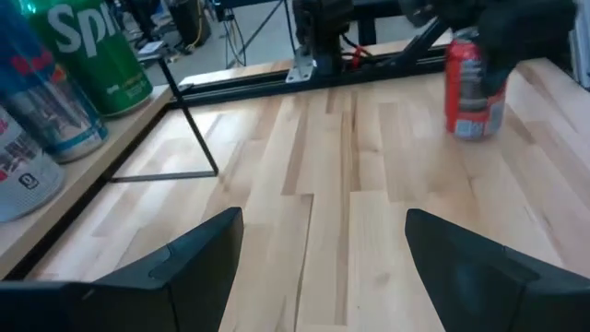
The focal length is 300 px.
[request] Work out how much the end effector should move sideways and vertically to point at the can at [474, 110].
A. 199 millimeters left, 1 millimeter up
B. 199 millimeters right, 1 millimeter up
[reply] B
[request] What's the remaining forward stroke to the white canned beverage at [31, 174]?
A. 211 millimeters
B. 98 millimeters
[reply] B
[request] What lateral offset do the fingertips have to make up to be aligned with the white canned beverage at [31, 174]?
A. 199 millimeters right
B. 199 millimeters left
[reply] B
